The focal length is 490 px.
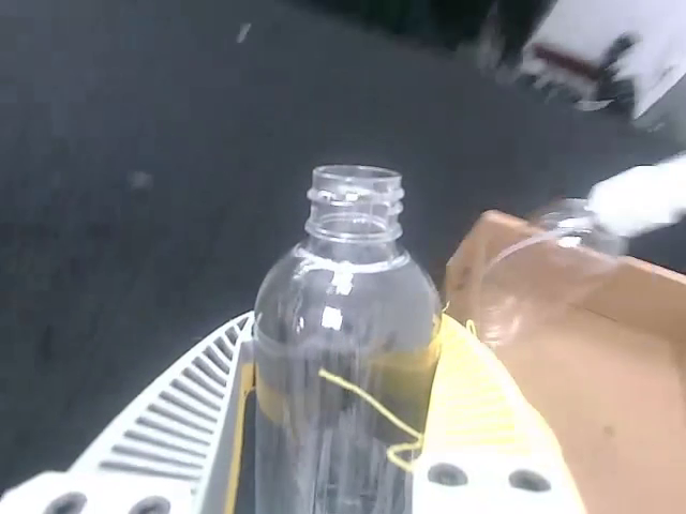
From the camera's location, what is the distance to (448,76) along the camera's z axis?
0.426 m

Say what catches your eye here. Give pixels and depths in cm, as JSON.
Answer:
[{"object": "uncapped bottle", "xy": [343, 353], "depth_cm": 10.3}]

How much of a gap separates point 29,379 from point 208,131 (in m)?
0.191

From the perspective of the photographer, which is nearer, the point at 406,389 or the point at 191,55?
the point at 406,389

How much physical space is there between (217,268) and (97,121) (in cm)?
14.0

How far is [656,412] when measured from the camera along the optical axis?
0.274m

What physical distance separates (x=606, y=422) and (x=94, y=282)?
0.292 m

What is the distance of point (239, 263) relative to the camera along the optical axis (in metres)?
0.291

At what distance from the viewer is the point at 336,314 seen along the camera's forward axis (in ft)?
0.339

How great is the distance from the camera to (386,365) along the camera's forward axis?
0.104 metres

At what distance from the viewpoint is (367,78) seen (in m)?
0.403

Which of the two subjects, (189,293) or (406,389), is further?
(189,293)

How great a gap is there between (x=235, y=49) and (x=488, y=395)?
0.366 meters

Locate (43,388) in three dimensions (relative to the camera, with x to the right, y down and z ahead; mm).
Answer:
(-139, 66, 236)

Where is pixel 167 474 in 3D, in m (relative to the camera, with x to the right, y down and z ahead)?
(-0.027, 0.038, 0.082)

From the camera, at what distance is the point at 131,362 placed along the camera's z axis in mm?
251

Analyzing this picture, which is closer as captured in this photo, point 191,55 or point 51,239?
point 51,239

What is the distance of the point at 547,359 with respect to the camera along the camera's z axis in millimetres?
284
